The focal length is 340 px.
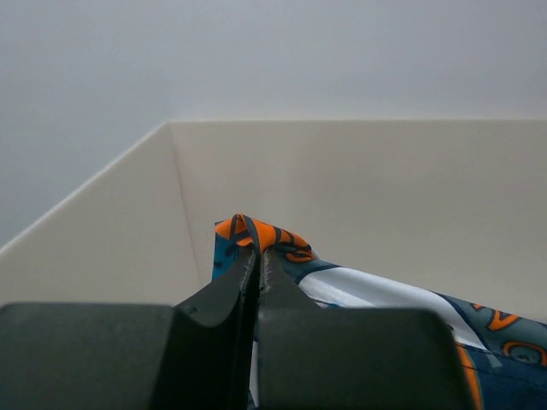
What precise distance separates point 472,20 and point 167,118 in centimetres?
55.2

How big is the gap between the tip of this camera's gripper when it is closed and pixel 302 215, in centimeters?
57.5

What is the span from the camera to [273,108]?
2.063ft

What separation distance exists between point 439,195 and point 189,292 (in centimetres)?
59.2

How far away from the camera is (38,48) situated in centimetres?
62.6

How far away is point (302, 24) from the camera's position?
0.55 m

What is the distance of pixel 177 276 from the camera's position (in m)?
0.72

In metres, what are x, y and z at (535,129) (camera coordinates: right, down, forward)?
(0.453, -0.136, 0.574)

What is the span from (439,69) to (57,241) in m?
0.62

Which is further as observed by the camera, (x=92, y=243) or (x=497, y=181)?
(x=497, y=181)

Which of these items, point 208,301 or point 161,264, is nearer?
point 208,301

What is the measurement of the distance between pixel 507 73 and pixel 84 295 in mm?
724

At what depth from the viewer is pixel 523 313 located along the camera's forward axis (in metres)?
0.81

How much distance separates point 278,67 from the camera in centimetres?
59.1

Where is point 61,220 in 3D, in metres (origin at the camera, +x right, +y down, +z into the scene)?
(-0.243, 0.015, 0.382)

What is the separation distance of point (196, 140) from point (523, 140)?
0.60 m

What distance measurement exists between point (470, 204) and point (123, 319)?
75.3 cm

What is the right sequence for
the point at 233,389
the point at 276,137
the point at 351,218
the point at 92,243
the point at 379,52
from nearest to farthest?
the point at 233,389
the point at 92,243
the point at 379,52
the point at 276,137
the point at 351,218

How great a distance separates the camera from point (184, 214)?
0.75 meters

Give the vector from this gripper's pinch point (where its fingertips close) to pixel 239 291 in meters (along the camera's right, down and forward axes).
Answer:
(-0.003, 0.005, -0.061)

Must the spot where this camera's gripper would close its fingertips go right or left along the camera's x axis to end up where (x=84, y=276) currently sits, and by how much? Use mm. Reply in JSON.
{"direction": "left", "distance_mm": 233}

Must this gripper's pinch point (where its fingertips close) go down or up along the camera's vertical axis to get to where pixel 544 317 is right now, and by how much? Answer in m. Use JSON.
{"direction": "down", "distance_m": 0.250}

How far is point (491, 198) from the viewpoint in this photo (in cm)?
65.5

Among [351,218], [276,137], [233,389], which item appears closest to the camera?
[233,389]

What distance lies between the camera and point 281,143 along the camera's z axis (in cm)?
63.8

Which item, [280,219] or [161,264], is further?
[280,219]

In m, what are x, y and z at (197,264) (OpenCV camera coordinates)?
(-0.190, 0.140, 0.834)
